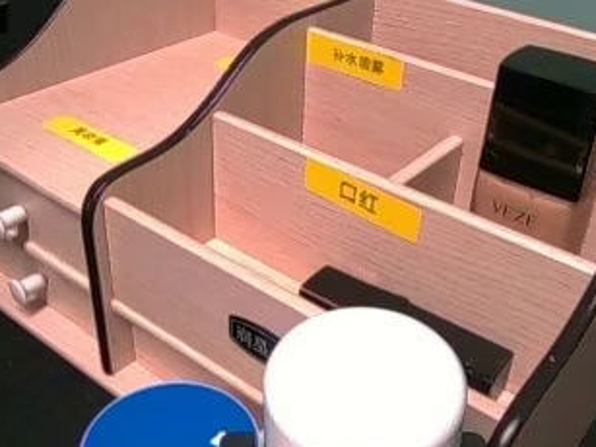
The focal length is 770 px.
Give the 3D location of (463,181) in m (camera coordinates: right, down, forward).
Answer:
(0.069, -0.017, 0.318)

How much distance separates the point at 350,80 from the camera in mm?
335

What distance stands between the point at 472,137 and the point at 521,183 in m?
0.045

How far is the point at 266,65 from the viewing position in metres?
0.327

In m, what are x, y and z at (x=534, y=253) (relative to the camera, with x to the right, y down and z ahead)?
(0.074, 0.009, 0.238)

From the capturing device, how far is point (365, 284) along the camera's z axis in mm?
286

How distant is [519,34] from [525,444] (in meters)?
0.194

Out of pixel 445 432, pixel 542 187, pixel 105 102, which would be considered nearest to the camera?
pixel 445 432

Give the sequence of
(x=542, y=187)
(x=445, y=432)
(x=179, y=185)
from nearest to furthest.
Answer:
(x=445, y=432) → (x=542, y=187) → (x=179, y=185)

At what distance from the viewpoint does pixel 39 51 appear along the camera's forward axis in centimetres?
36.8

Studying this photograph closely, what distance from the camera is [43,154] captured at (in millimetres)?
325

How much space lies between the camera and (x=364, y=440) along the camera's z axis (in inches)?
4.58

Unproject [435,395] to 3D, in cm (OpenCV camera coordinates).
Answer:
(2.2, 2.8, 12.3)

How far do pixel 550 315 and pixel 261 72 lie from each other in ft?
0.516

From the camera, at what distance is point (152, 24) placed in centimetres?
41.5

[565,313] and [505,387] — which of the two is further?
[505,387]

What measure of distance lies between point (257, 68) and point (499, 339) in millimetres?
149

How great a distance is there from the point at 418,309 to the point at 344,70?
11.7cm

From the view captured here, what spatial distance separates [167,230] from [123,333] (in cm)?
7.1

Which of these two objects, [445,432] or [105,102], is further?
[105,102]

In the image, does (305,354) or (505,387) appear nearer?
(305,354)

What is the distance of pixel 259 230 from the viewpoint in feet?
1.050

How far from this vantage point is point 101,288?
29.9 cm
